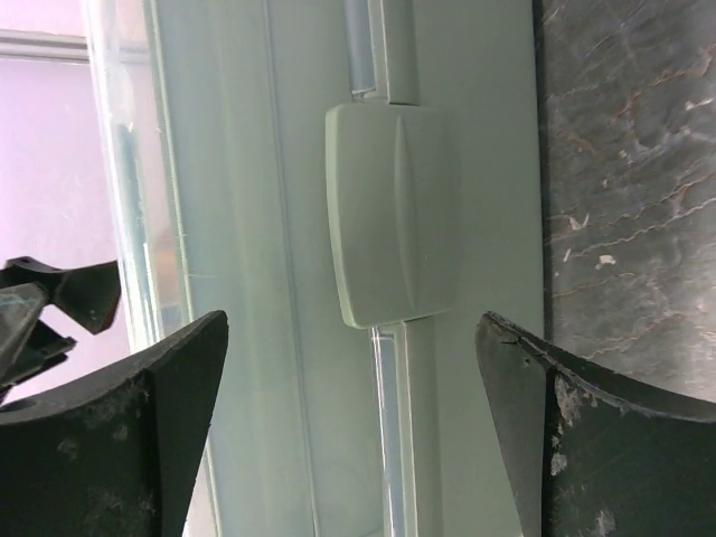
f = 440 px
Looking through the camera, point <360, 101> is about 0.176 m away.
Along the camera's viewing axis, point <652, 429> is 0.062 m out.
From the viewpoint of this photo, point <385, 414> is 0.195 m away.
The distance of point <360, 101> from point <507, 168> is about 0.089 m.
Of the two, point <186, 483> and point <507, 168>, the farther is point <507, 168>.
